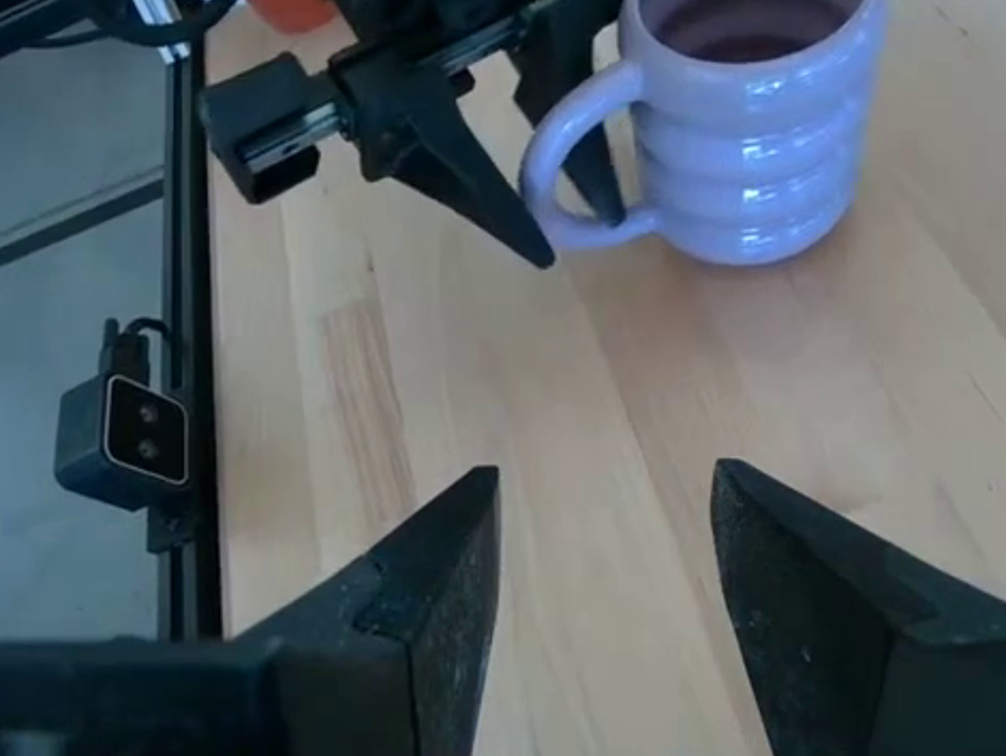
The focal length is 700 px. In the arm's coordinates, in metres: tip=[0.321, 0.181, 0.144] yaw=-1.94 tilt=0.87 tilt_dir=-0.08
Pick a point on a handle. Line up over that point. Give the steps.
Handle: pixel (611, 88)
Spot straight below the gripper: (713, 628)
Offset right in the image ≈ -0.006 m
Offset up in the image ≈ 0.153 m
Image right, in the arm's axes = (cos(yaw), sin(yaw)) = (cos(-1.94), sin(-1.94)) = (-0.361, -0.933)
Image up, in the arm's axes = (-sin(yaw), cos(yaw)) = (0.933, -0.361)
Move = offset right · image right + offset up · image up = -0.006 · (-0.361, -0.933) + 0.153 · (0.933, -0.361) = (0.145, -0.050) m
New position = tip + move = (0.321, 0.181) + (0.145, -0.050) = (0.466, 0.131) m
Distance to move = √(0.145² + (-0.050)²) = 0.153 m
Lined up to begin with (within 0.02 m)? 0.153 ≥ 0.02, so no
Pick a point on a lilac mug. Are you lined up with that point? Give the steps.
Lilac mug: pixel (739, 76)
Spot straight below the gripper: (713, 628)
Offset right in the image ≈ 0.033 m
Offset up in the image ≈ 0.144 m
Image right, in the arm's axes = (cos(yaw), sin(yaw)) = (cos(-1.94), sin(-1.94)) = (-0.361, -0.933)
Image up, in the arm's axes = (-sin(yaw), cos(yaw)) = (0.933, -0.361)
Move = offset right · image right + offset up · image up = 0.033 · (-0.361, -0.933) + 0.144 · (0.933, -0.361) = (0.122, -0.083) m
New position = tip + move = (0.321, 0.181) + (0.122, -0.083) = (0.443, 0.098) m
Distance to move = √(0.122² + (-0.083)²) = 0.148 m
Lined up (within 0.02 m)? 0.148 ≥ 0.02, so no
